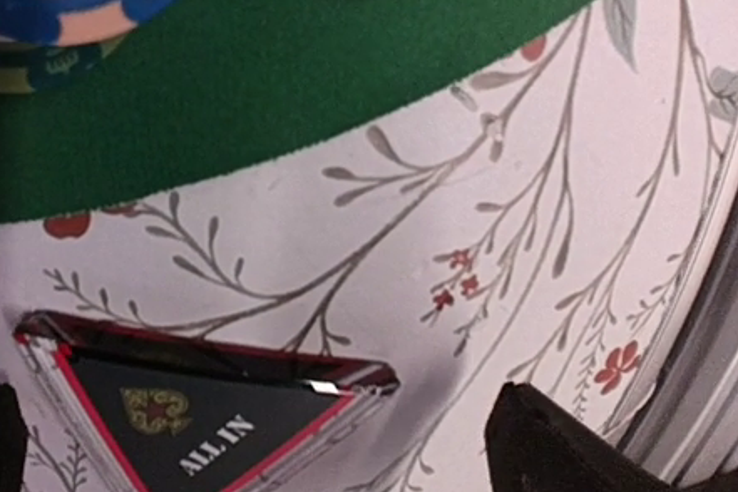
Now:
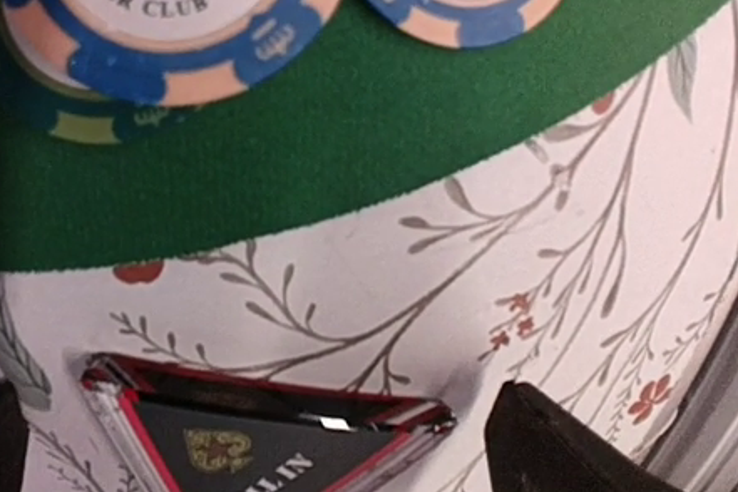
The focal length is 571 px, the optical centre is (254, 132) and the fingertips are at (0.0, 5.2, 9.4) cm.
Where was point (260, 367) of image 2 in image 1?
[193, 325]
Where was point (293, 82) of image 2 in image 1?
[202, 31]
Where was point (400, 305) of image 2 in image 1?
[332, 260]
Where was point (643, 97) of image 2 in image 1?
[578, 44]
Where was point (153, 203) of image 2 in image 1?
[73, 154]
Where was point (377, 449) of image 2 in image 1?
[320, 411]
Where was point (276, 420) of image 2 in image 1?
[212, 379]
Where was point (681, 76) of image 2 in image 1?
[620, 23]
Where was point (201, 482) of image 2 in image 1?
[143, 445]
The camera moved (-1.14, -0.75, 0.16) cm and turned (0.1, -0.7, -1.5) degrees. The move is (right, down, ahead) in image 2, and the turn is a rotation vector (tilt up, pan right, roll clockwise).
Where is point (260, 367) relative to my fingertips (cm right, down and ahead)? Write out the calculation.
Same point in image 1: (193, 325)
Lens distortion: small
Without the rotation = (193, 325) rotated by (-0.1, 0.7, 1.5) degrees = (195, 324)
Shift in x = 195 − 260 = -65 px
Pixels from centre = 195 − 254 = -59 px
Depth = (focal length × move right − pixels from centre × move ahead) ÷ shift = (571 × (-1.14) − (-59) × 0.16) ÷ (-65) = (-650.94 − (-9.44)) ÷ (-65) = -641.5 ÷ (-65) = 9.9 cm
Right of the camera ≈ 0.1 cm
Down from the camera ≈ 4.3 cm
From the fingertips = (right, down, depth) − fingertips = (0.1, 4.3, 9.9) − (0.0, 5.2, 9.4) = (0.1, -0.9, 0.5) cm
Would closing now pinch that exact spot? maybe
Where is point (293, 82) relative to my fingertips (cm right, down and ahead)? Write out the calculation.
Same point in image 1: (202, 31)
Lens distortion: small
Without the rotation = (202, 31) rotated by (-0.1, 0.7, 1.5) degrees = (212, 31)
Shift in x = 212 − 293 = -81 px
Pixels from centre = 212 − 254 = -42 px
Depth = (focal length × move right − pixels from centre × move ahead) ÷ shift = (571 × (-1.14) − (-42) × 0.16) ÷ (-81) = (-650.94 − (-6.72)) ÷ (-81) = -644.22 ÷ (-81) = 8.0 cm
Right of the camera = (x − centre x) × depth ÷ focal length = (293 − 254) × 8.0 ÷ 571 = 0.5 cm
Down from the camera = (y − centre y) × depth ÷ focal length = (82 − 132) × 8.0 ÷ 571 = -0.7 cm
From the fingertips = (right, down, depth) − fingertips = (0.5, -0.7, 8.0) − (0.0, 5.2, 9.4) = (0.5, -5.9, -1.4) cm
Would closing now pinch that exact spot? no
